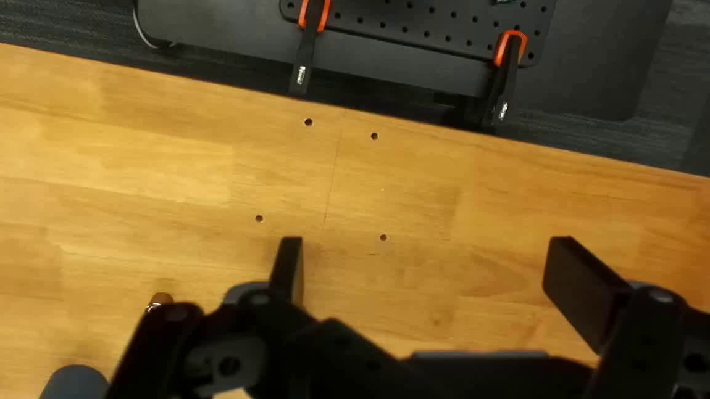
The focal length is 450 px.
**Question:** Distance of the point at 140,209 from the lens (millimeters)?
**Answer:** 540 mm

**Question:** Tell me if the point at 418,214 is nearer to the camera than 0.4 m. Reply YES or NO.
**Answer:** NO

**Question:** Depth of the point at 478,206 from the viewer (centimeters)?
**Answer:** 58.2 cm

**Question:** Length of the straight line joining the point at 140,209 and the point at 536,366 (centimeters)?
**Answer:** 53.5 cm

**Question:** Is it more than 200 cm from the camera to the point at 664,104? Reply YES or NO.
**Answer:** NO

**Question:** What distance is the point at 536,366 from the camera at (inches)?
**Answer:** 3.7 in

